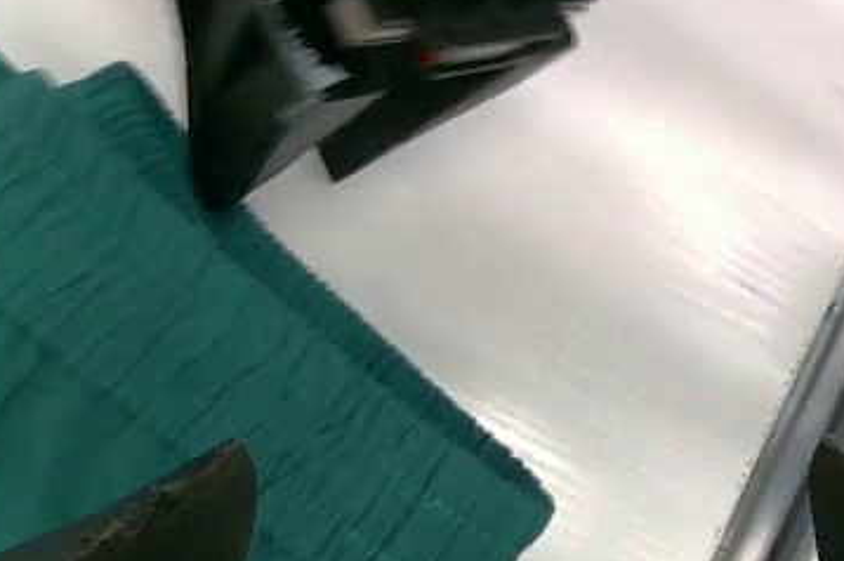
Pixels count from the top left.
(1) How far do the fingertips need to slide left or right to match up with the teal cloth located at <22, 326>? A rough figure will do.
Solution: 0.12 m to the left
